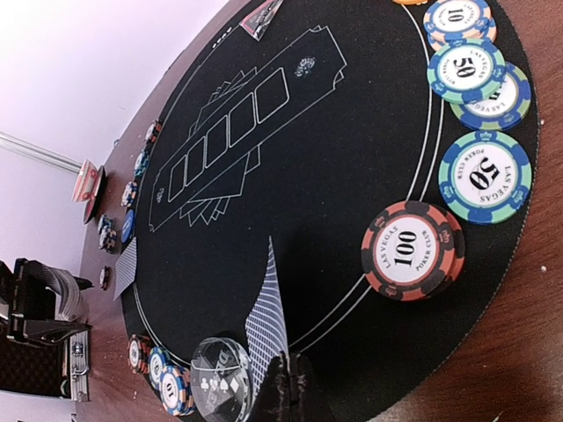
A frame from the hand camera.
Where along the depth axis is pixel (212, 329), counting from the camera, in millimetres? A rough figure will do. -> 191
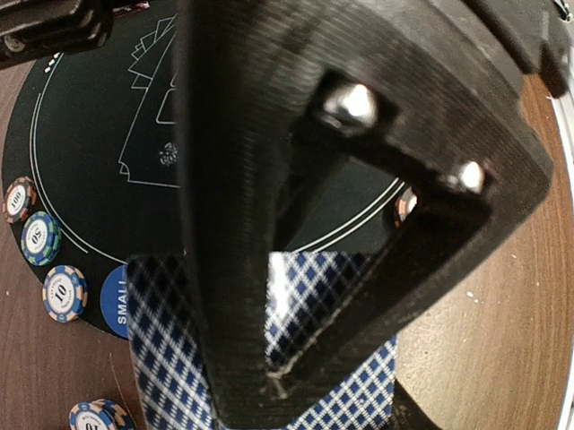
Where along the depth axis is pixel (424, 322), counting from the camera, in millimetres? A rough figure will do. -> 176
